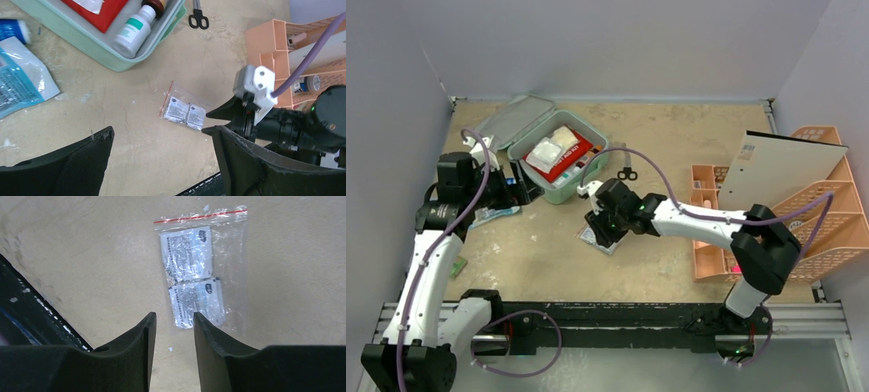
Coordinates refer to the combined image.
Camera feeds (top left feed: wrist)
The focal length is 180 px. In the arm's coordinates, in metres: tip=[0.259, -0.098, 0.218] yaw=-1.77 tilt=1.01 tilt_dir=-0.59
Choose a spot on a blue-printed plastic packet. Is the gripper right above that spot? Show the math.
Blue-printed plastic packet: at (20, 88)
Going straight down, the gripper lands at: (112, 119)
Offset right in the picture: about -0.130 m
Offset up in the picture: about 0.047 m
Picture right, in the arm's axes = (cos(yaw), sin(yaw)) = (cos(-1.77), sin(-1.77)) = (-0.198, -0.980)
Picture up, in the arm's axes = (-sin(yaw), cos(yaw)) = (0.980, -0.198)
Move = offset right * picture right + offset up * picture up = -0.130 * (-0.198, -0.980) + 0.047 * (0.980, -0.198) = (0.072, 0.118) m
Target = tip + move = (0.259, -0.098) + (0.072, 0.118) = (0.331, 0.020) m
Distance to move = sqrt(0.072^2 + 0.118^2) = 0.138 m
Lined up (within 0.02 m)? 0.138 >= 0.02, so no
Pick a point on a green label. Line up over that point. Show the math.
Green label: at (132, 32)
Going straight down, the gripper lands at: (112, 119)
Offset right in the picture: about 0.016 m
Offset up in the picture: about 0.147 m
Picture right, in the arm's axes = (cos(yaw), sin(yaw)) = (cos(-1.77), sin(-1.77)) = (-0.198, -0.980)
Picture up, in the arm's axes = (-sin(yaw), cos(yaw)) = (0.980, -0.198)
Move = offset right * picture right + offset up * picture up = 0.016 * (-0.198, -0.980) + 0.147 * (0.980, -0.198) = (0.141, -0.045) m
Target = tip + move = (0.259, -0.098) + (0.141, -0.045) = (0.400, -0.143) m
Distance to move = sqrt(0.141^2 + (-0.045)^2) = 0.148 m
Lined up already (within 0.02 m)? 0.148 >= 0.02, so no
